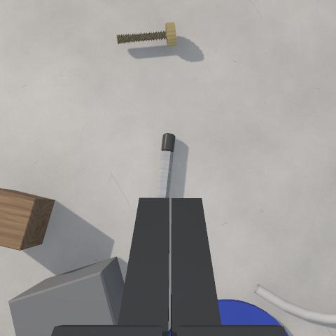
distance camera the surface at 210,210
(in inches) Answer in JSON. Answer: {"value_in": 7.2}
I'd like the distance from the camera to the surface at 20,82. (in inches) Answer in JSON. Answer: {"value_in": 7.6}
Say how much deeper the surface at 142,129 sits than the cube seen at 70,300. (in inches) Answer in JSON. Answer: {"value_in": 2.2}
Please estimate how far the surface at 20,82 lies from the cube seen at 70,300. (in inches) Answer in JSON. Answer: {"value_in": 5.6}
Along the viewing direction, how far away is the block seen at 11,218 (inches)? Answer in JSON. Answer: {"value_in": 6.0}
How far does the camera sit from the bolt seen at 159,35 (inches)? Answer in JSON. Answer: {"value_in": 7.4}
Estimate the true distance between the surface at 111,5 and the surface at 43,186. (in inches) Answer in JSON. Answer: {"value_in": 5.2}
